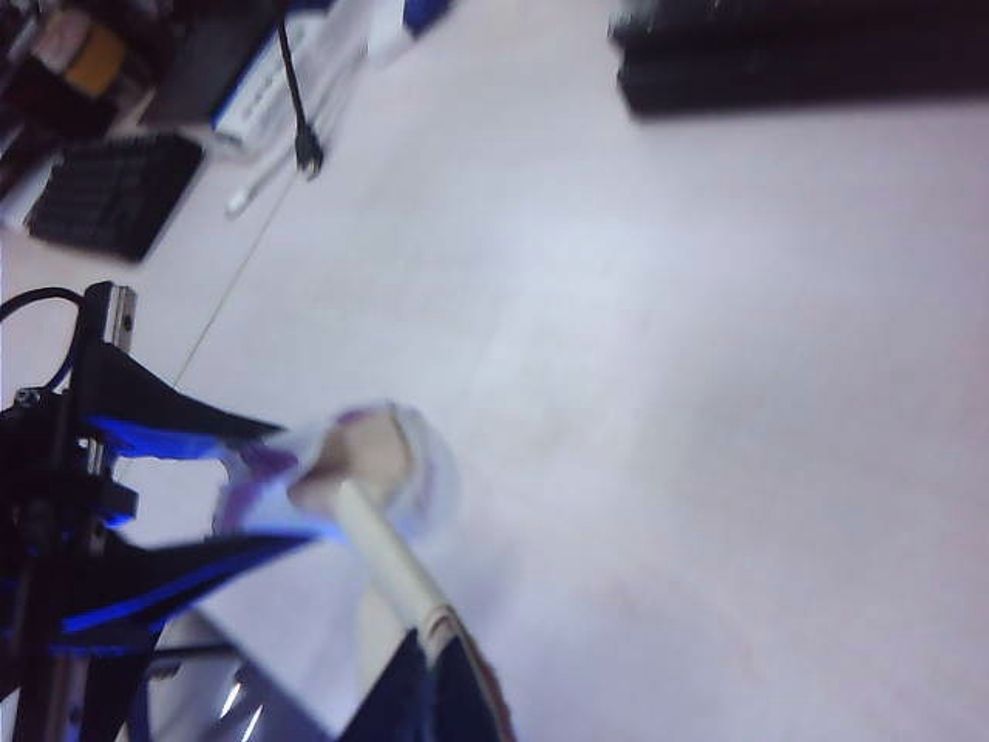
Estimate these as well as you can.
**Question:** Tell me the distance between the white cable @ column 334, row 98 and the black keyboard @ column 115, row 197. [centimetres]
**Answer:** Approximately 30.6 centimetres

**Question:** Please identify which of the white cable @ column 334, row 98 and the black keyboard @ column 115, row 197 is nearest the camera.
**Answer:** The white cable

